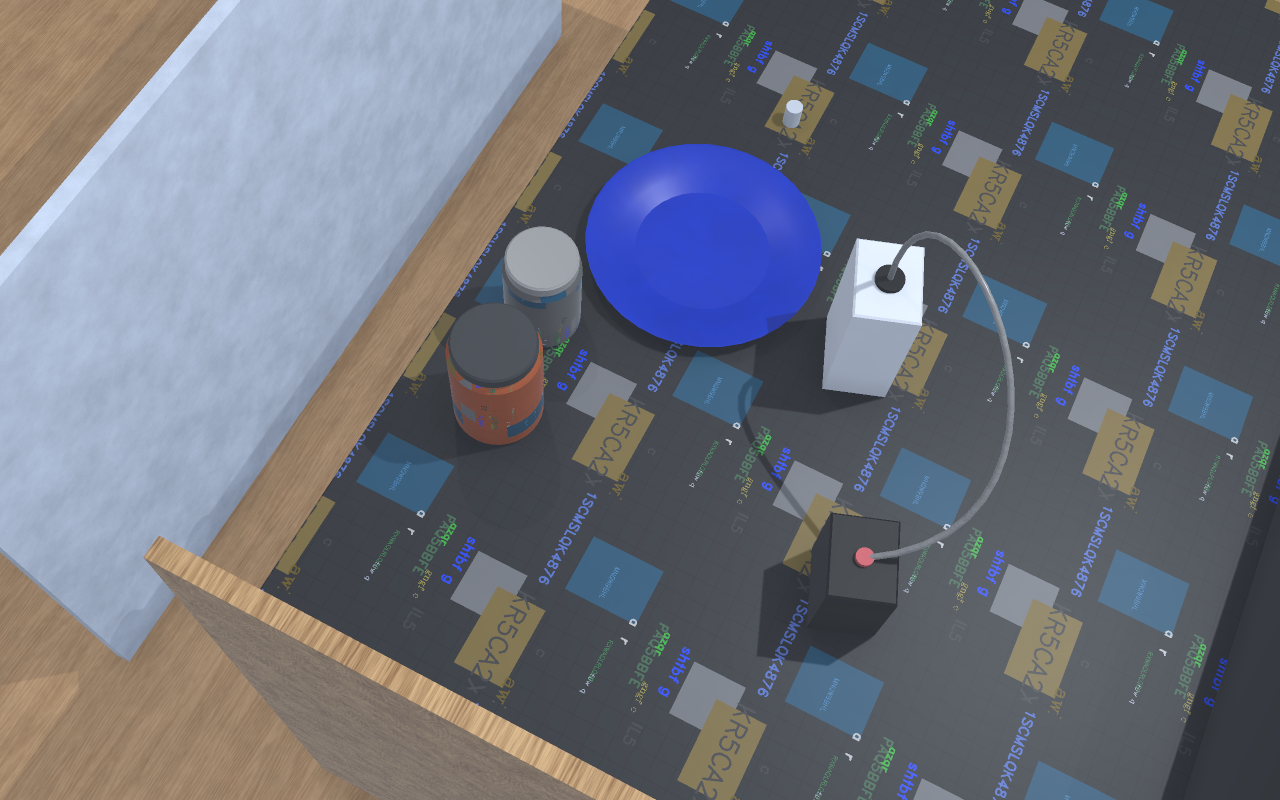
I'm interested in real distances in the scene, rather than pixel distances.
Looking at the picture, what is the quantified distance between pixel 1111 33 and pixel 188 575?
1.220 meters

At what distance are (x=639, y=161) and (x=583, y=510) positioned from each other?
402 mm

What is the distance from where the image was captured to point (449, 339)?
1237 mm

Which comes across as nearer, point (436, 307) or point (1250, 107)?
point (1250, 107)

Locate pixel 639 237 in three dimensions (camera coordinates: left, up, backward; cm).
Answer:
(0.1, 17.4, -145.5)

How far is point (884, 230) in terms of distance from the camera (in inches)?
58.33

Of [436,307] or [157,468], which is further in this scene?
[436,307]

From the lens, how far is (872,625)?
1.253 meters

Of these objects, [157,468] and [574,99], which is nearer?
[157,468]

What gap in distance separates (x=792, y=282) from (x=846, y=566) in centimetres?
35.3

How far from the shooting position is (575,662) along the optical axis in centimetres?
126.0

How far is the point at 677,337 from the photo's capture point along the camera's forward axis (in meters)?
1.390

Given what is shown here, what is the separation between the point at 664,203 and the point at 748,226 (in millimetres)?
94

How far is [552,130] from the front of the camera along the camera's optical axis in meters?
2.314

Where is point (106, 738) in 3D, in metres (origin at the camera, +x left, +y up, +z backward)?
(0.725, -0.460, -1.845)

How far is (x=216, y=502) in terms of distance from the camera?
1923 millimetres

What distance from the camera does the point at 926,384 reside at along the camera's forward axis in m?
1.404
